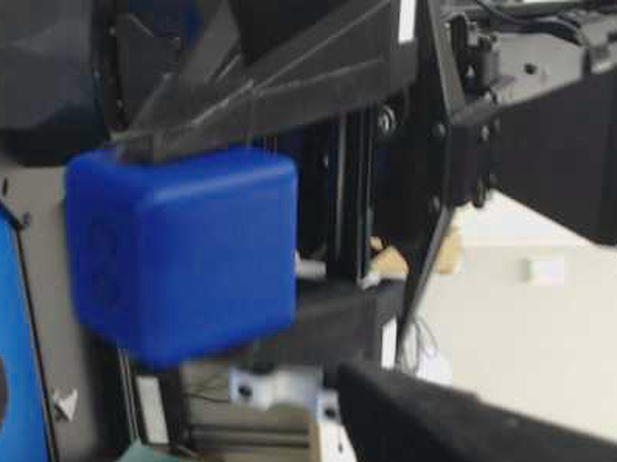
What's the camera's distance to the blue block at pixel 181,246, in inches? 8.2 inches
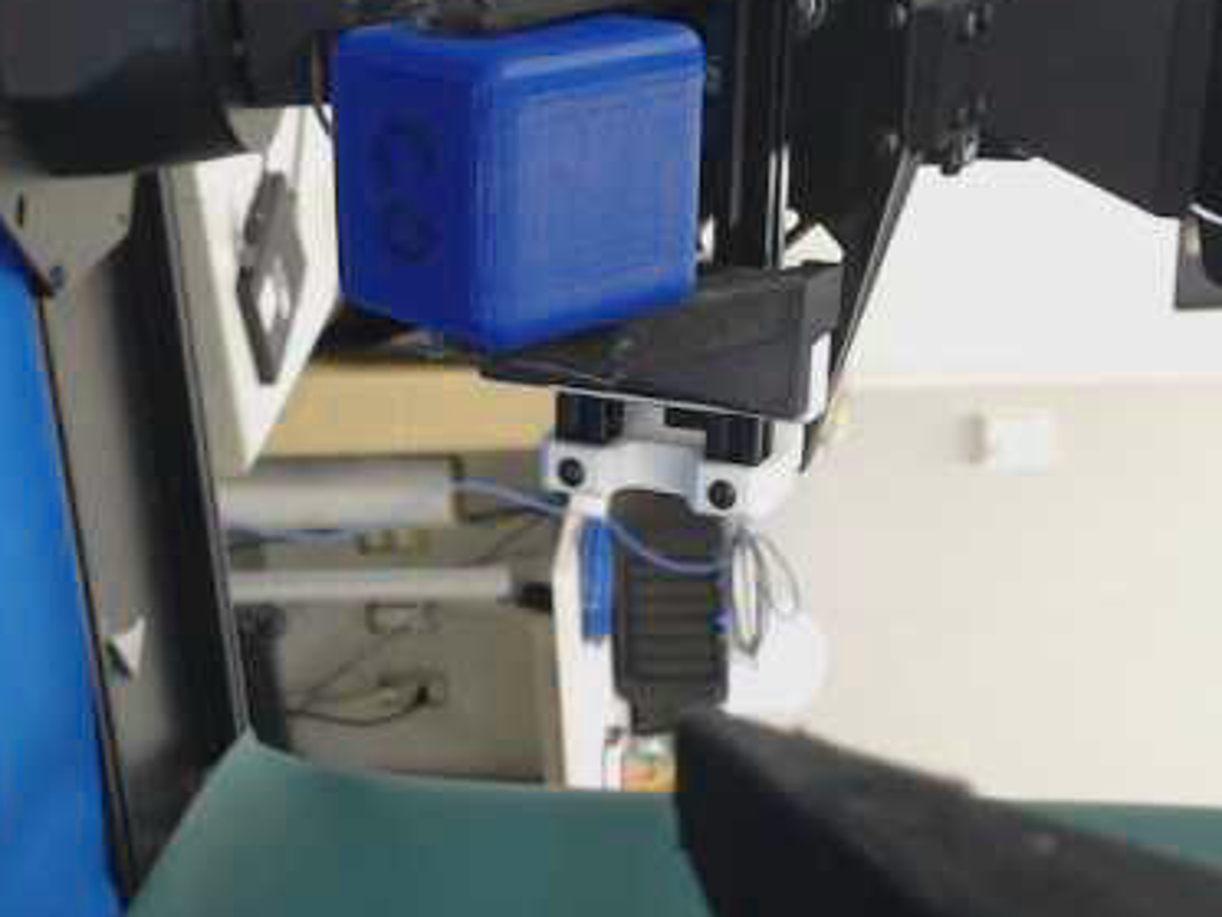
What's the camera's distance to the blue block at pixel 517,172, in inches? 11.2 inches
